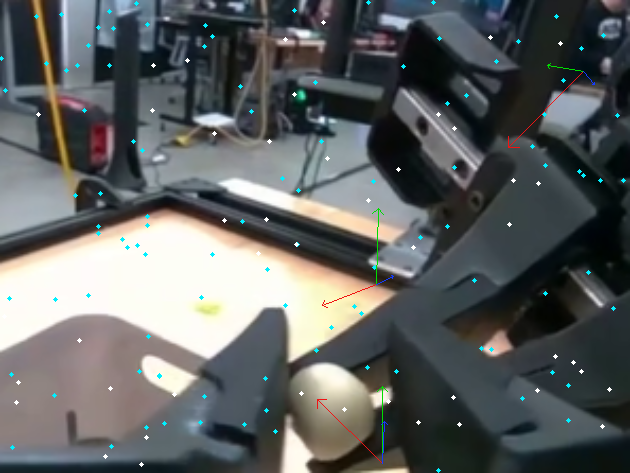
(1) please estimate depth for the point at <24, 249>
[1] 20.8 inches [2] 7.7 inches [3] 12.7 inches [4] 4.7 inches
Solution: [1] 20.8 inches
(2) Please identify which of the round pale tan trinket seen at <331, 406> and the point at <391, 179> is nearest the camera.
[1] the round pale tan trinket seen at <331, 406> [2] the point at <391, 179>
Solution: [1] the round pale tan trinket seen at <331, 406>
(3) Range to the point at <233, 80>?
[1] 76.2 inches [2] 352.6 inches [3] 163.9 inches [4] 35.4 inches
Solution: [3] 163.9 inches
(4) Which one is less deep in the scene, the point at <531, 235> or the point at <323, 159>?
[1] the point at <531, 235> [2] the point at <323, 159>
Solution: [1] the point at <531, 235>
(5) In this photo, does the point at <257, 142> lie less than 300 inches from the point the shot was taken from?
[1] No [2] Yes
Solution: [2] Yes
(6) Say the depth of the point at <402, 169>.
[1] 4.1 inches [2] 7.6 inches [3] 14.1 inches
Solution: [2] 7.6 inches
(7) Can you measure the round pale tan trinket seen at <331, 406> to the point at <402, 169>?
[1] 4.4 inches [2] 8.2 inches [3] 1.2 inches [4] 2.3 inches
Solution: [1] 4.4 inches
